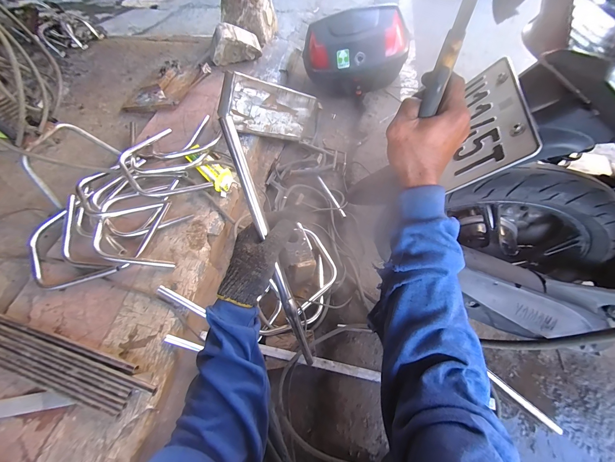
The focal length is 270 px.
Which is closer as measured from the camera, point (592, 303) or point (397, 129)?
point (397, 129)

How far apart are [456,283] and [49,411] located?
0.92m

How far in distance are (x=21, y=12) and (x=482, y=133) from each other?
7.136 feet

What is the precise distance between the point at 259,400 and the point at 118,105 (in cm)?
145.7

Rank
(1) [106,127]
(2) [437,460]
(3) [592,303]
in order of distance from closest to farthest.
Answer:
(2) [437,460], (3) [592,303], (1) [106,127]

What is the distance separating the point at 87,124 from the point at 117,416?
1192mm

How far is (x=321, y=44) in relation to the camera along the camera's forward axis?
133.6 centimetres

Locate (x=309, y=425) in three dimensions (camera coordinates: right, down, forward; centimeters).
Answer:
(0.6, 52.8, 73.3)

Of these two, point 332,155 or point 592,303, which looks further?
point 332,155

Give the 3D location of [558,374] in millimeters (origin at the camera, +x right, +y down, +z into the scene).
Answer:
(671, 385, 721)

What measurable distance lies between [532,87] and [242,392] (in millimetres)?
554

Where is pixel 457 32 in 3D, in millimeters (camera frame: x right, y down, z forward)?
(132, -174, 236)

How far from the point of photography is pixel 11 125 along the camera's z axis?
0.77 m

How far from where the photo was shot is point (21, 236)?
0.88m

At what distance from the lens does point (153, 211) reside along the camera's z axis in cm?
90.2

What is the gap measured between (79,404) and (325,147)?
3.976 feet

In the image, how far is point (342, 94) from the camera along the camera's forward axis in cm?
143.4

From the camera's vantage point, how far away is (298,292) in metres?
0.92

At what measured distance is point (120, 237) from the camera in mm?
873

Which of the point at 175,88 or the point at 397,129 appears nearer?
the point at 397,129

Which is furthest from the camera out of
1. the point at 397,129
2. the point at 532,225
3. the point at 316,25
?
the point at 316,25

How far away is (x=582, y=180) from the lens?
436mm

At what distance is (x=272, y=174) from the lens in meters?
1.21
